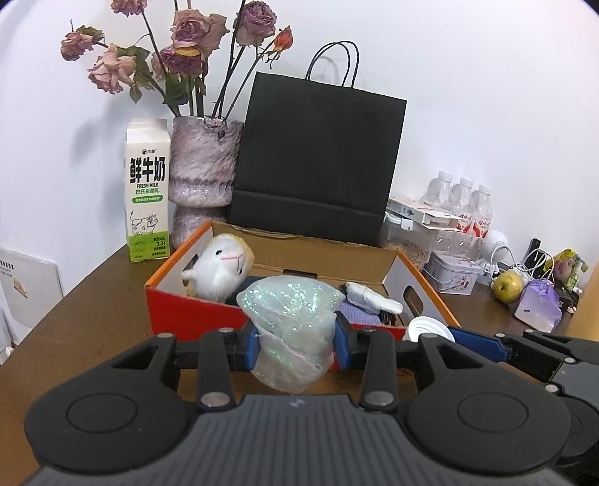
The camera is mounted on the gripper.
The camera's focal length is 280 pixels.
(1) Give me the range from the camera to the white-and-green milk carton at <146, 190>. I need it in centimetres.
Solution: Around 37.9 cm.
(2) Would the open red-and-orange cardboard box at <187, 318> be more than 10 cm from the camera in this shot? Reply YES or NO.
Solution: YES.
(3) If you measured from the camera, would the brown wooden table at <82, 322> or pixel <126, 206> be closer?
Solution: The brown wooden table at <82, 322>.
(4) How far does the camera sit from pixel <436, 288>, in centimetres?
Solution: Around 49.2 cm.
(5) Which one's nearer, pixel <89, 237> or the black paper carrier bag at <319, 157>?
Solution: The black paper carrier bag at <319, 157>.
(6) Hey, which is nearer the camera, pixel <419, 219> or pixel <386, 366>?
Solution: Pixel <386, 366>.
